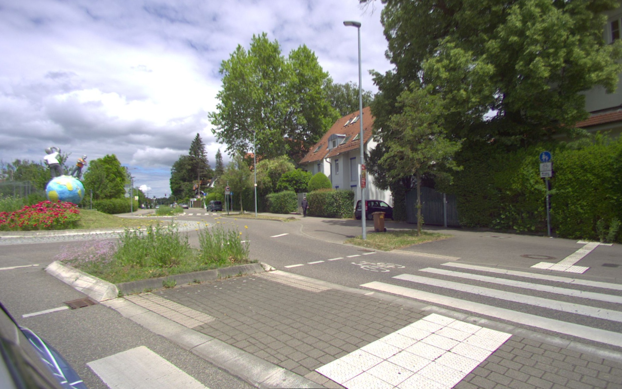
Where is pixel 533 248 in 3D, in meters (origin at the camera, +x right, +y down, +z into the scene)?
(6.70, 1.58, 9.54)

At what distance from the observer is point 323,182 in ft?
95.3

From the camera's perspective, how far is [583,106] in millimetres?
12052

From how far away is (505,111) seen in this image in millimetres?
13801

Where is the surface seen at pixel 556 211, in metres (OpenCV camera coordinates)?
(9.35, 0.65, 12.09)

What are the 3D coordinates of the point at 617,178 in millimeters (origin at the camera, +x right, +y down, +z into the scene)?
(10118, -475, 10488)

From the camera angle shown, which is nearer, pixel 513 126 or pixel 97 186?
pixel 513 126

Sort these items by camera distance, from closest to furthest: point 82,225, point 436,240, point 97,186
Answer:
point 436,240 → point 82,225 → point 97,186

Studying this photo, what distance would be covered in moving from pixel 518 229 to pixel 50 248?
57.3ft

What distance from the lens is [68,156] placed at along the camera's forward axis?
3613 centimetres

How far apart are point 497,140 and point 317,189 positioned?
15.5 metres

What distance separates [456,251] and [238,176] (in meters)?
27.7

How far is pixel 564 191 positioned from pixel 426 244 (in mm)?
5843

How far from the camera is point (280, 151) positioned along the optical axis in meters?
48.6

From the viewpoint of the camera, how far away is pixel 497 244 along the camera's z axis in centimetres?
1046

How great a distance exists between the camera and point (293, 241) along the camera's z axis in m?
11.7

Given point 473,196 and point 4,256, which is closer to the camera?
point 4,256

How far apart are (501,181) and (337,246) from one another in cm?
818

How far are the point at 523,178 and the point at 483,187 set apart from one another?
64.2 inches

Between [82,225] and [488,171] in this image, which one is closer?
[488,171]

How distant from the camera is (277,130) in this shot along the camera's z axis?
42501 mm

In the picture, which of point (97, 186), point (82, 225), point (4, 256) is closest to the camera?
point (4, 256)

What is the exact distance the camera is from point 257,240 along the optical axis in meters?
12.6
